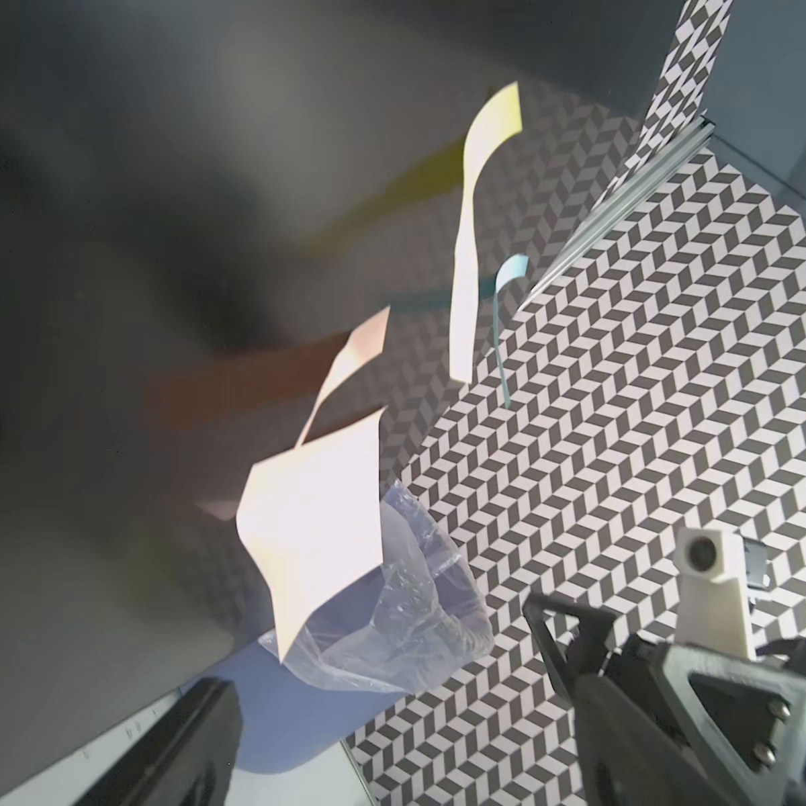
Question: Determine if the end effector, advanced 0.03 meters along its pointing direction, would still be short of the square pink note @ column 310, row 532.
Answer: yes

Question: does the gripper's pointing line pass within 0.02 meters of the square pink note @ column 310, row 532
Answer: no

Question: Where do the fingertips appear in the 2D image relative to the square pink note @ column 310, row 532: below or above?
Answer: below

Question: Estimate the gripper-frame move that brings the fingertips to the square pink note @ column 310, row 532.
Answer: left 0.025 meters, down 0.027 meters, forward 0.080 meters

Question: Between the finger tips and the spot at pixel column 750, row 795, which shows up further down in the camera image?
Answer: the spot at pixel column 750, row 795

